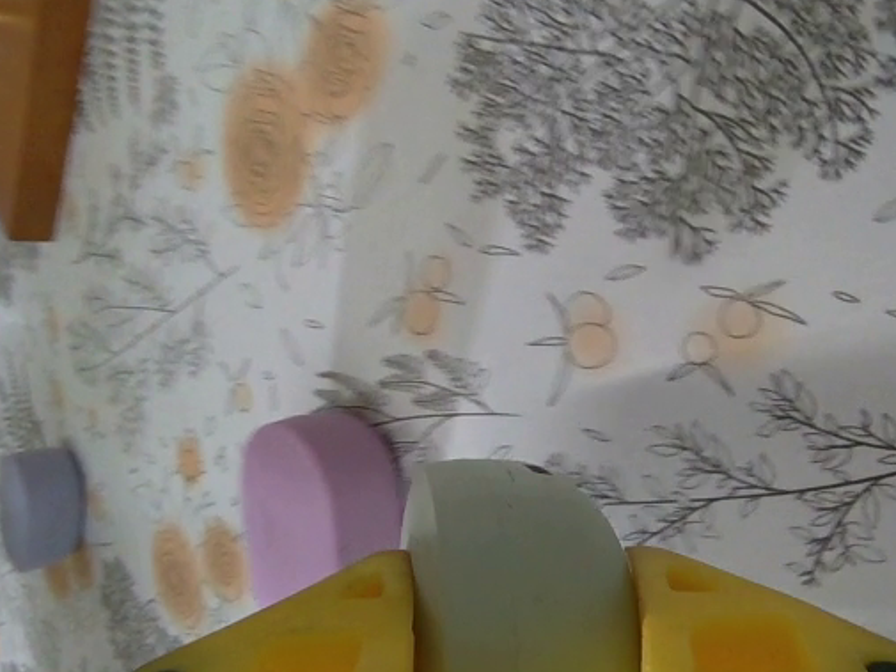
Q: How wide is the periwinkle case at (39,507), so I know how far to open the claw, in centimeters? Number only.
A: 3.8
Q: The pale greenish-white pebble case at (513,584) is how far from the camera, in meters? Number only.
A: 0.078
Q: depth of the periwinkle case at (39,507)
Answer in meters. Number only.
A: 0.304
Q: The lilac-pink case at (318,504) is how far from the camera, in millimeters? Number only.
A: 156
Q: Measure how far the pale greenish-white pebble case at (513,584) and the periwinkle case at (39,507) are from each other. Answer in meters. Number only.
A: 0.314
